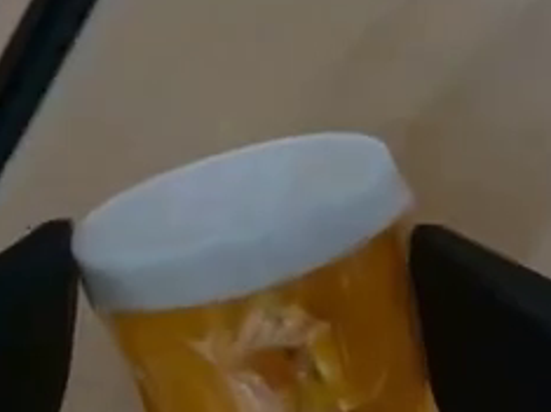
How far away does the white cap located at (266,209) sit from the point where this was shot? 9.5cm
